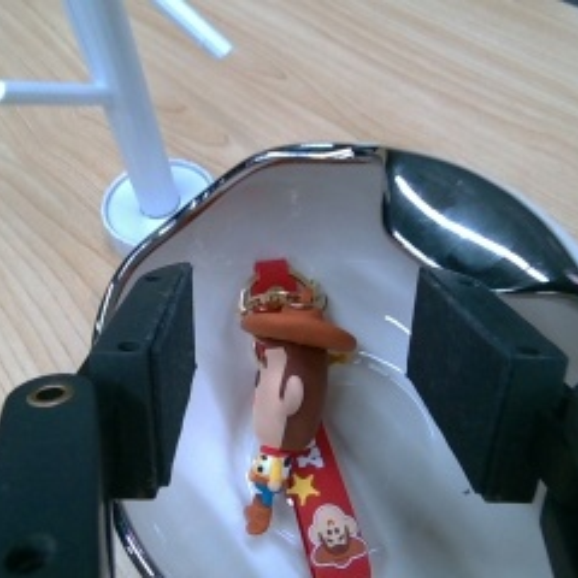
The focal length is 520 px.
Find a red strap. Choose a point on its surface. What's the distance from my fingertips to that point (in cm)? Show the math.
Where the fingertips would meet: pixel (302, 329), depth ≈ 11.2 cm
Red strap: pixel (335, 545), depth ≈ 15.4 cm
Forward = object depth - fingertip depth = 15.4 - 11.2 = 4.2 cm
Right of the fingertips ≈ 1.3 cm
Down from the fingertips ≈ 6.7 cm
Straight-line distance = √(forward² + right² + down²) = √(4.2² + 1.3² + 6.7²) = 8.0 cm
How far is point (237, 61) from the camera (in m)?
0.334
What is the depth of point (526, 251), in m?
0.101
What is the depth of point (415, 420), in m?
0.186
